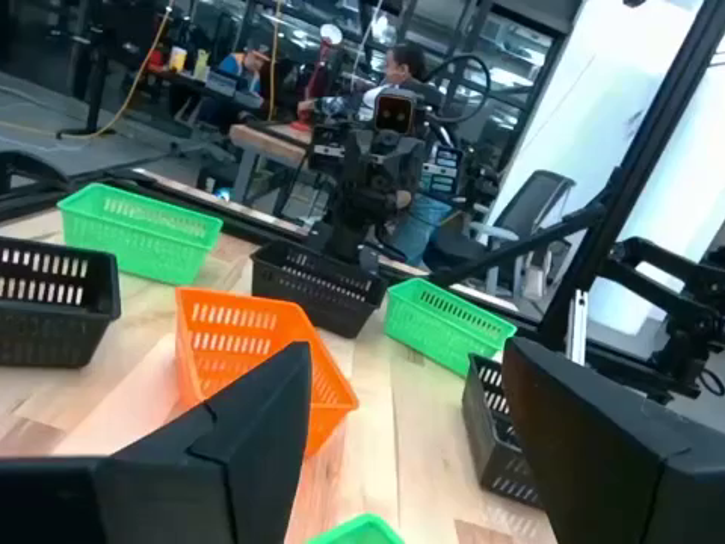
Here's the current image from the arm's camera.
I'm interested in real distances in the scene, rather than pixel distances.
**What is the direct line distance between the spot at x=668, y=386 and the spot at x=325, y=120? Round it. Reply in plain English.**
Close to 28 inches.

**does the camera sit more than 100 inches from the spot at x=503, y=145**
yes

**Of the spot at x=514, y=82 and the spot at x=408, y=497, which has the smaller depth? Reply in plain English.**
The spot at x=408, y=497 is closer to the camera.

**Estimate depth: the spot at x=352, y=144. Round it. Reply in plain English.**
Roughly 23 inches from the viewpoint.

